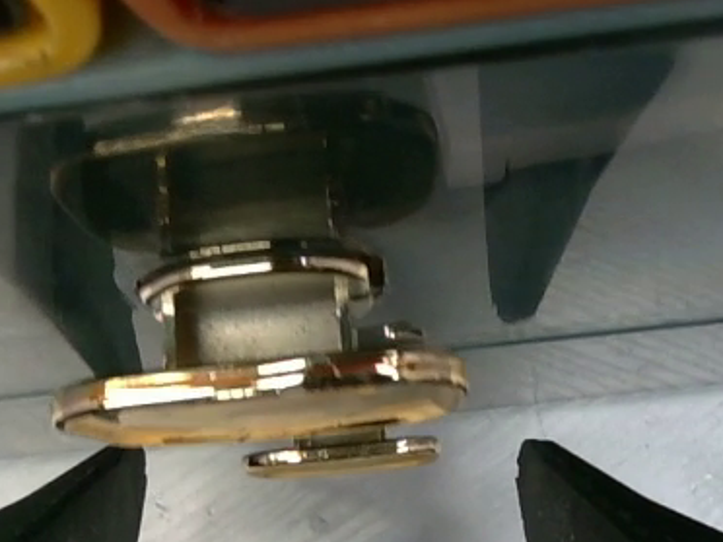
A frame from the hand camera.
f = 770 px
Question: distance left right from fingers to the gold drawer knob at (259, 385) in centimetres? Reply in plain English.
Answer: The lateral move that lines the hand up with the gold drawer knob at (259, 385) is 0.5cm to the left.

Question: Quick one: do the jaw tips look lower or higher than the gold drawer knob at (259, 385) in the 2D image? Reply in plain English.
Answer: The jaw tips are lower in the 2D image.

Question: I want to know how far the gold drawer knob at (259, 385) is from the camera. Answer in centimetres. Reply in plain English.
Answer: The camera is separated from the gold drawer knob at (259, 385) by 7.0cm.

